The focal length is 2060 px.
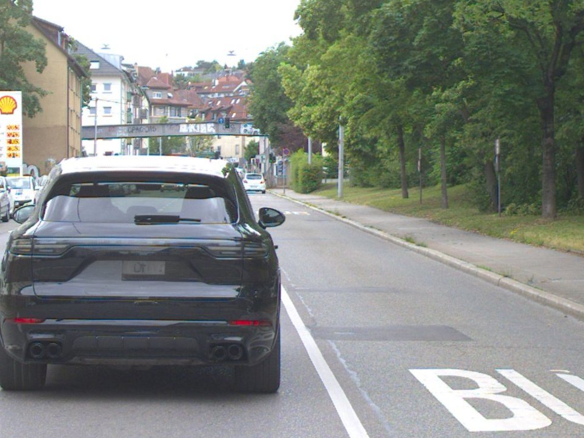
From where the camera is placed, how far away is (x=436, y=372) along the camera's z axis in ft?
54.8

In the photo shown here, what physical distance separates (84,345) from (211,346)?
82cm

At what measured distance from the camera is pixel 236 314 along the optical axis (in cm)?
1327

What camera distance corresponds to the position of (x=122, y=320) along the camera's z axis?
1319cm

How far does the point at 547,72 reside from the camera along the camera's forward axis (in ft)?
148

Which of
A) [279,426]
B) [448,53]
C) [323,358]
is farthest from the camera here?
[448,53]

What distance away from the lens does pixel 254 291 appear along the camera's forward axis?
44.1ft

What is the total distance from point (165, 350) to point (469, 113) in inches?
1767

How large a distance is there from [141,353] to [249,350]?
70 cm

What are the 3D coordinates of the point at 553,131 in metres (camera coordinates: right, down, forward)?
(5.90, -1.95, 46.54)

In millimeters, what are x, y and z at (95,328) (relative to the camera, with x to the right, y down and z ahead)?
(-1270, 705, 13269)

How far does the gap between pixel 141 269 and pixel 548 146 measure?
143 feet

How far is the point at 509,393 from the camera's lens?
15.2 metres

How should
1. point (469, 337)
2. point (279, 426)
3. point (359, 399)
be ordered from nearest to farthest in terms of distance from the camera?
point (279, 426) → point (359, 399) → point (469, 337)

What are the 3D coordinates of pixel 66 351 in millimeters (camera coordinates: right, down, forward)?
(-1457, 849, 13262)

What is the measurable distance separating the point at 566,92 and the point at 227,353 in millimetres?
33427

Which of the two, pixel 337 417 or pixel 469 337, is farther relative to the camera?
pixel 469 337

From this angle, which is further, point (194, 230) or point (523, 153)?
point (523, 153)

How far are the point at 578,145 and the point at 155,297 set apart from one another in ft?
112

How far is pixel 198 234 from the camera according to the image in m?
13.3

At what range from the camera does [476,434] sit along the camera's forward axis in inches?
500

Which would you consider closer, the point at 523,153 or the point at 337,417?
the point at 337,417

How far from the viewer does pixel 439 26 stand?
47450 mm
